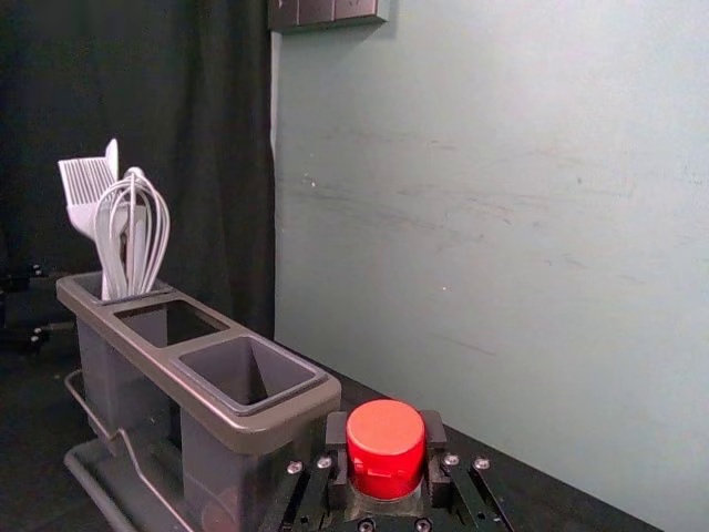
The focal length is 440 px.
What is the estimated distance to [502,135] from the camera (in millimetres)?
653

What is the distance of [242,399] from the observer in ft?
0.829

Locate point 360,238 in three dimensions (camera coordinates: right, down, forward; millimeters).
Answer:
(13, -56, 863)

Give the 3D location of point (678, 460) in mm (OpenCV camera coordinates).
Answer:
(452, 270, 603)

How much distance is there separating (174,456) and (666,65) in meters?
0.672

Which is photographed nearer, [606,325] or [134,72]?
[606,325]

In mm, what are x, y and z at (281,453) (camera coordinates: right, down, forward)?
(-32, 84, 196)

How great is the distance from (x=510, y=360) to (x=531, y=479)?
344 millimetres

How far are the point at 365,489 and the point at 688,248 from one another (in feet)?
1.944

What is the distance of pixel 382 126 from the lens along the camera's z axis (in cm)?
77.6

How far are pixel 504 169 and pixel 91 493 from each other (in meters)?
0.629

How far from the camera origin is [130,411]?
1.009 feet

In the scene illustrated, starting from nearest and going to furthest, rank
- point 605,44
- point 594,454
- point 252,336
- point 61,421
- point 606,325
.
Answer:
point 252,336 < point 61,421 < point 605,44 < point 606,325 < point 594,454

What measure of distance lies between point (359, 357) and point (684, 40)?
28.77 inches

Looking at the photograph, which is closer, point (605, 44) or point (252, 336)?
point (252, 336)

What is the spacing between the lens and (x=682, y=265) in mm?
551

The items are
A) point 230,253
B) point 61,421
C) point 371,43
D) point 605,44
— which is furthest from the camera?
point 230,253

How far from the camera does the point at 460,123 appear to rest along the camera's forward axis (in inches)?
27.09

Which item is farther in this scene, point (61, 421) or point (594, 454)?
point (594, 454)

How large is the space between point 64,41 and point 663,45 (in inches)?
34.10

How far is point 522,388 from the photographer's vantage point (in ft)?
2.369

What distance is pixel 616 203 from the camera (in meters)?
0.581

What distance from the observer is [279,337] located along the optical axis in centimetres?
108.9
